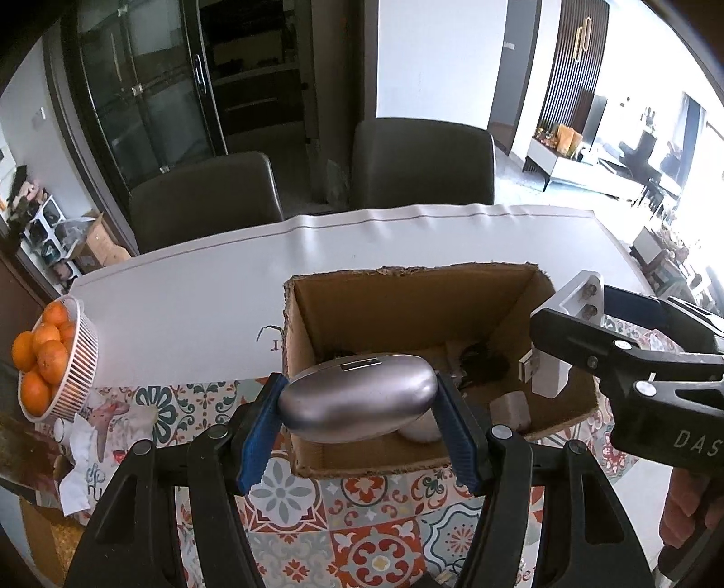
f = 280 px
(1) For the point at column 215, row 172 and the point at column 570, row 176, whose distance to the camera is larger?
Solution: point at column 570, row 176
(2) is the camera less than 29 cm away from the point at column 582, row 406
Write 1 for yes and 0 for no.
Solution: 1
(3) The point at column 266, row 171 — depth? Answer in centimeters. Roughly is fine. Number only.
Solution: 46
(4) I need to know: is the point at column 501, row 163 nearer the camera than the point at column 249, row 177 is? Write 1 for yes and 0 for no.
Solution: 0
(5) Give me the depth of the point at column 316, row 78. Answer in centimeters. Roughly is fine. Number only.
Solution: 98
